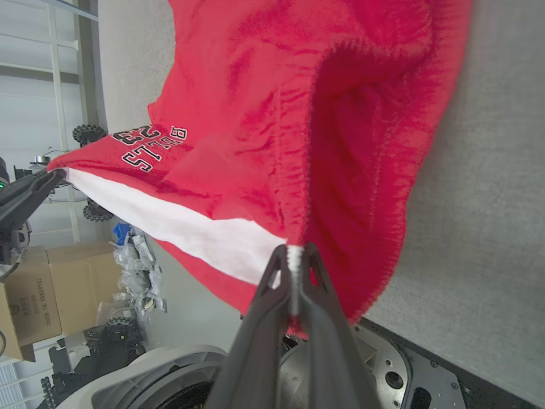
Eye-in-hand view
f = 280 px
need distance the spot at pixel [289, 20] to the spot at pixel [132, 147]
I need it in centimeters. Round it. 17
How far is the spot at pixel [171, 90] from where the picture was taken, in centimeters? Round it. 26
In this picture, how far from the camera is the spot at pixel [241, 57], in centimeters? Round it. 16
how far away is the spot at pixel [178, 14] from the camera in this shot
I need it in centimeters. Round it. 23
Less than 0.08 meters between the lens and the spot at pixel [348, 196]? No.
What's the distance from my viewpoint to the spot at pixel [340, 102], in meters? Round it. 0.12
